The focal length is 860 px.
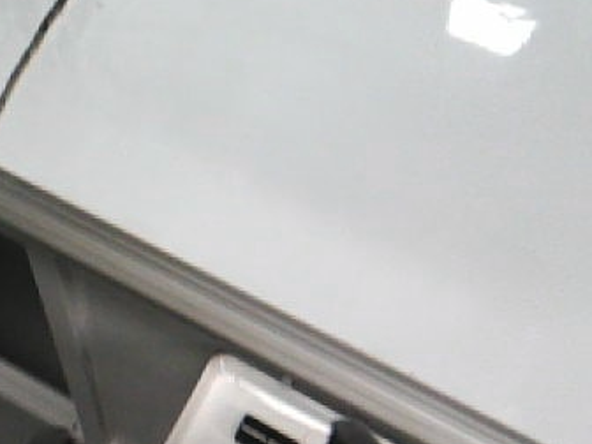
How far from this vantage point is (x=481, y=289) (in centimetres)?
27.7

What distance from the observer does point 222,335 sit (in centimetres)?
29.9

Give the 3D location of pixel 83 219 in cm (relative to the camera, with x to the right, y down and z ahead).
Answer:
(-7.8, -0.1, 31.0)

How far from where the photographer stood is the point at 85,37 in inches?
11.51

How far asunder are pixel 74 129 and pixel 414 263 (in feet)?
0.417

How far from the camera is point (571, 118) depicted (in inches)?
10.10

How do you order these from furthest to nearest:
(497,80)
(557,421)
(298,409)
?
(298,409)
(557,421)
(497,80)

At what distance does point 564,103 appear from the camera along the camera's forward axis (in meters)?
0.256

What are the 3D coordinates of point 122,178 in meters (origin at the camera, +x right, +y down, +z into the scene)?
(-0.062, -0.015, 0.302)

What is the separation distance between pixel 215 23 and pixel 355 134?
0.188ft

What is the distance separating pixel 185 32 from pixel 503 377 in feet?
0.494

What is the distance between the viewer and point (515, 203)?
0.876 feet

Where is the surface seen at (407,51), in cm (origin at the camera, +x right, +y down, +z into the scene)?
(3.3, -5.0, 26.4)

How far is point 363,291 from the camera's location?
28.7 centimetres

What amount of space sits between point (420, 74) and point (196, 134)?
0.076 metres

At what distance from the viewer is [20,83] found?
0.304 metres

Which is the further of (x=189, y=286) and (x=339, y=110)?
(x=189, y=286)

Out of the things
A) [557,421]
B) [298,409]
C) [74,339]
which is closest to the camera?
[557,421]

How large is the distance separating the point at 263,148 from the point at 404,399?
95mm

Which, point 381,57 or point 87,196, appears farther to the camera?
point 87,196

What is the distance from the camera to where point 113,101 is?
0.296 meters

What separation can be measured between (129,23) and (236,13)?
3.8 cm
